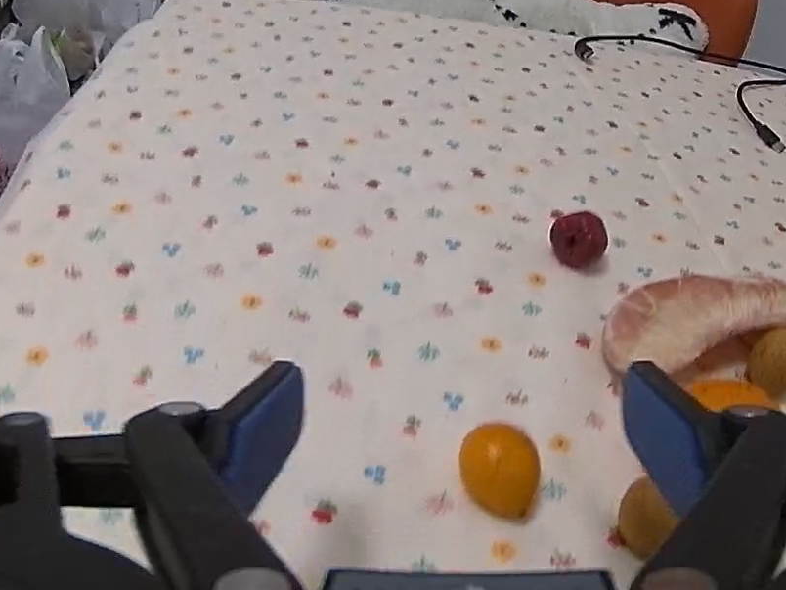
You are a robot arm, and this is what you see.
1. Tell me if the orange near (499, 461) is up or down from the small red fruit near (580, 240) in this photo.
Down.
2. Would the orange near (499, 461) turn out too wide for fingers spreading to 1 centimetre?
Yes.
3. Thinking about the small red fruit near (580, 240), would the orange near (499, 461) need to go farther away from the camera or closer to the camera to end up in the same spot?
Farther.
